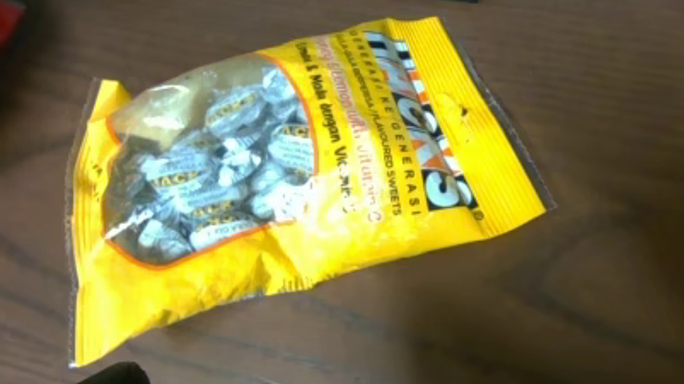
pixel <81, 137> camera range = 25.9 cm
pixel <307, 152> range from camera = 19.3 cm
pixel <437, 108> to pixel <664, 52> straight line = 10.7 cm
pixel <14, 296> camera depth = 23.4 cm
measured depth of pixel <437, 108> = 21.3 cm
